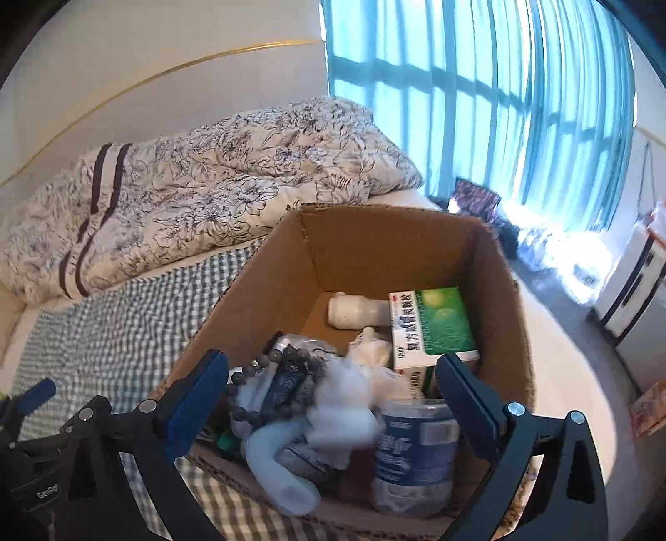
| viewer distance to pixel 533,309 | 328 mm |
| pixel 401,105 depth | 1180 mm |
| pixel 441,336 camera distance | 216 mm |
| pixel 248,460 range from camera | 136 mm |
| estimated depth of pixel 406,285 | 332 mm |
| distance from camera to pixel 294,313 | 314 mm |
| pixel 413,115 depth from viewpoint | 1234 mm |
